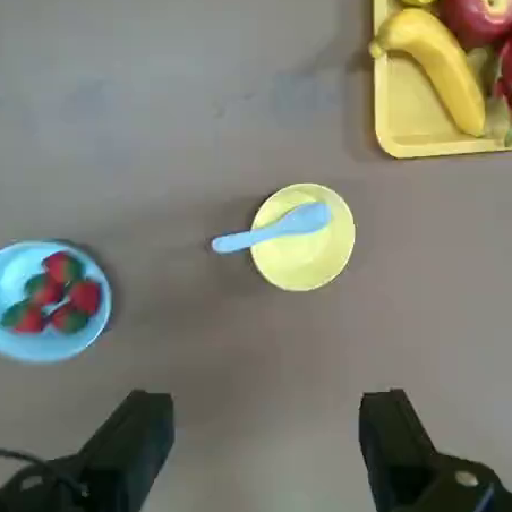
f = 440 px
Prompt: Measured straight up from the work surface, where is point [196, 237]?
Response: 0.0 inches

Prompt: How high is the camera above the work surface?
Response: 19.2 inches

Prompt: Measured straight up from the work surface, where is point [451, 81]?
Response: 1.5 inches

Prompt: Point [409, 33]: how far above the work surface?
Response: 2.3 inches

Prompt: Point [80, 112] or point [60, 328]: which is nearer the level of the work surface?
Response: Point [80, 112]

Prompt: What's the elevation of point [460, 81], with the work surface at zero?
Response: 1.7 inches

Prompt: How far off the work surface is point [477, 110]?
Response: 1.7 inches

